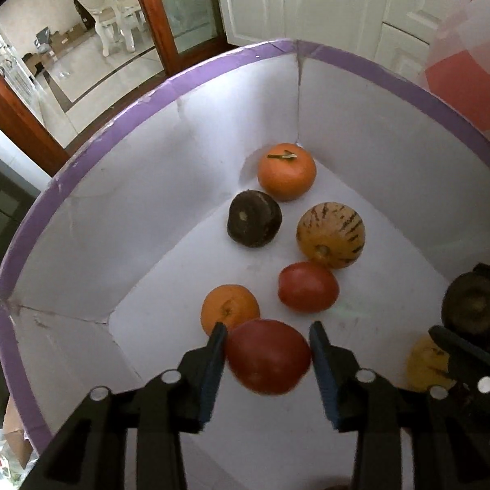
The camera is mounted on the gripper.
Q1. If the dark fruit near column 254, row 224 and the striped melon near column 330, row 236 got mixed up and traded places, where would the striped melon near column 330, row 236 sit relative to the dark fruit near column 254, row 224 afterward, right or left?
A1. left

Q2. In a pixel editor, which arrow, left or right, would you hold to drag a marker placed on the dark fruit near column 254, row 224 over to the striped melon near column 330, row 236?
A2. right

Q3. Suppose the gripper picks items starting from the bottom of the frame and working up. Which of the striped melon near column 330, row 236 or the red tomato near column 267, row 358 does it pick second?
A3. the striped melon

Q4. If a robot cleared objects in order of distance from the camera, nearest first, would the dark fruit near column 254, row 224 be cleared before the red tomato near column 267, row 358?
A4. no

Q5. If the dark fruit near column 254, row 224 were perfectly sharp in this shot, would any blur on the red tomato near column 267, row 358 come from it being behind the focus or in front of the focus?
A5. in front of the focus

